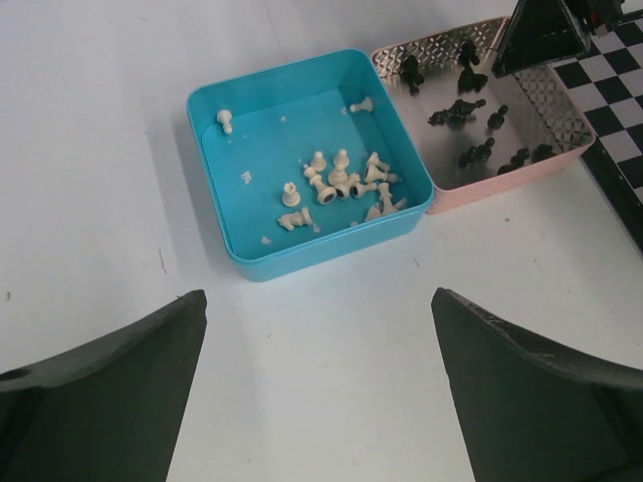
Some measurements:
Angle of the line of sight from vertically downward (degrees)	20 deg
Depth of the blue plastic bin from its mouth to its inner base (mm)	52 mm
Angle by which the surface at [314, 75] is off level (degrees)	89 deg
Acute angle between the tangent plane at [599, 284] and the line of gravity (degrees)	90 deg
